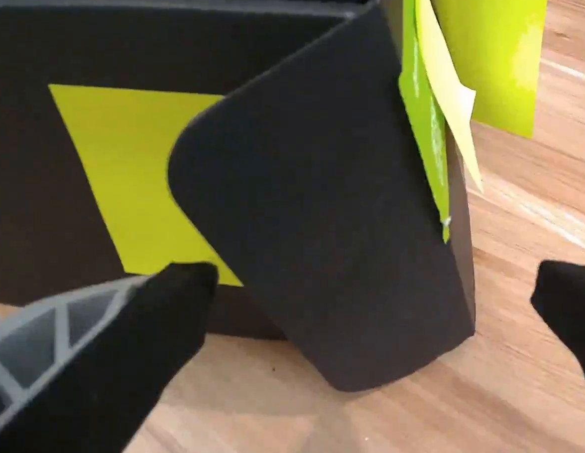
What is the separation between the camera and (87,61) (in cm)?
11.5

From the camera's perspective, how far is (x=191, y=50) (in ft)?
0.352

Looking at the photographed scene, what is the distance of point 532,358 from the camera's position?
0.659 feet

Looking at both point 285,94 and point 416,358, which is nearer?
point 285,94

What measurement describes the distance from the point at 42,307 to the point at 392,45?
3.28 inches

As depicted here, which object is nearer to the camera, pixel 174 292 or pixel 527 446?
pixel 174 292

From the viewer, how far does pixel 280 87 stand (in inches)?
3.59

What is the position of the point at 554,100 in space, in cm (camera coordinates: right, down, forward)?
(18.4, -8.5, 30.8)

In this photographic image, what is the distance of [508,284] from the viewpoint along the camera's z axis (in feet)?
0.736

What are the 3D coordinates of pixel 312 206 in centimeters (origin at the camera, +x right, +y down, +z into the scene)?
(0.4, -0.4, 11.2)

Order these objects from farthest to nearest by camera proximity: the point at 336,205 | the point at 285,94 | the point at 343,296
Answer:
the point at 343,296
the point at 336,205
the point at 285,94

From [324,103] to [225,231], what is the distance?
1.33 inches

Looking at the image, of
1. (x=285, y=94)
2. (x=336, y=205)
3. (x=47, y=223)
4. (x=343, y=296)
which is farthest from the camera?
(x=47, y=223)

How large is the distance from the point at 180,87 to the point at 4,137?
6.4cm

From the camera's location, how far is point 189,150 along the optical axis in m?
0.090

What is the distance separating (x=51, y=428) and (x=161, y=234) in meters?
0.094

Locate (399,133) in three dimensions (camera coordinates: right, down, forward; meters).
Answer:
(0.025, -0.022, 0.112)

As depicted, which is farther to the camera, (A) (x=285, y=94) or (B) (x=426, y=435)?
(B) (x=426, y=435)

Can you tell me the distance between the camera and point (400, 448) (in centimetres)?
18.6

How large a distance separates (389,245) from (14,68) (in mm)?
108

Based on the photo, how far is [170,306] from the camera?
4.00 inches

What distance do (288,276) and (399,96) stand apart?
51 mm

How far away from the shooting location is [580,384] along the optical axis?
0.191 meters
